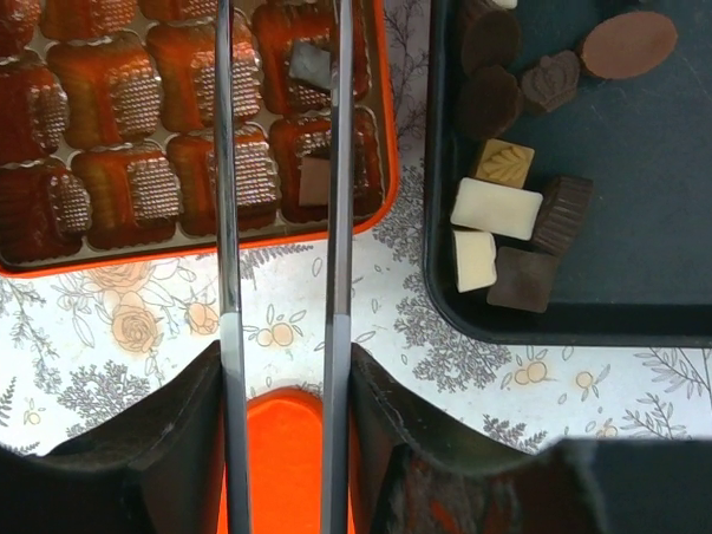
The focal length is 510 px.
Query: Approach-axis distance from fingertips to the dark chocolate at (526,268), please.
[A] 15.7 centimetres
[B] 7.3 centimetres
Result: B
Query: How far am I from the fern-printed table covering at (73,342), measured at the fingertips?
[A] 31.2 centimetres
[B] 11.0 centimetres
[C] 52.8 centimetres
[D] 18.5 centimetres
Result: D
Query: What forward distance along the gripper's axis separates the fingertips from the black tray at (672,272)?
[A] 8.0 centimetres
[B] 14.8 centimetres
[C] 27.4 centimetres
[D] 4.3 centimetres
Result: A
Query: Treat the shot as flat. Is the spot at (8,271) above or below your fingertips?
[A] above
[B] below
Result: A
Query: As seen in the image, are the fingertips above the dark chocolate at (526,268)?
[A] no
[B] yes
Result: A
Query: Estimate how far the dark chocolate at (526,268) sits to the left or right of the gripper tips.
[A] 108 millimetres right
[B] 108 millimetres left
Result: A
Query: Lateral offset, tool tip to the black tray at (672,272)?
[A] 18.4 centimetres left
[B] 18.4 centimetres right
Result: B
